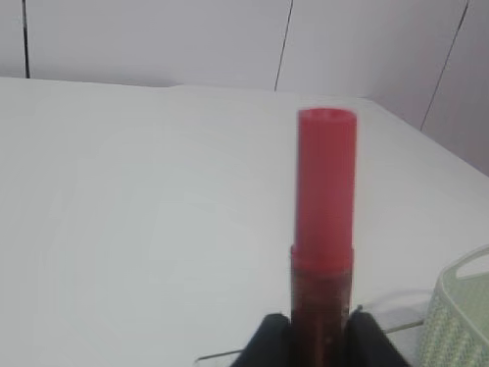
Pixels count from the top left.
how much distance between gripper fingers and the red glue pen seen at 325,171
about 5.0 centimeters
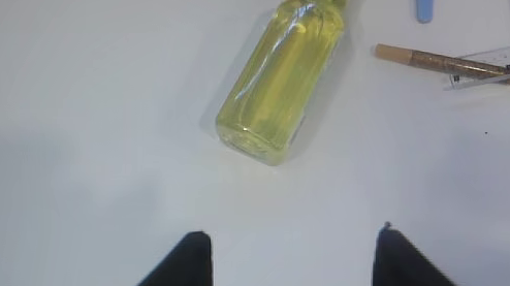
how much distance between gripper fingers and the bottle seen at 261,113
about 27.2 centimeters
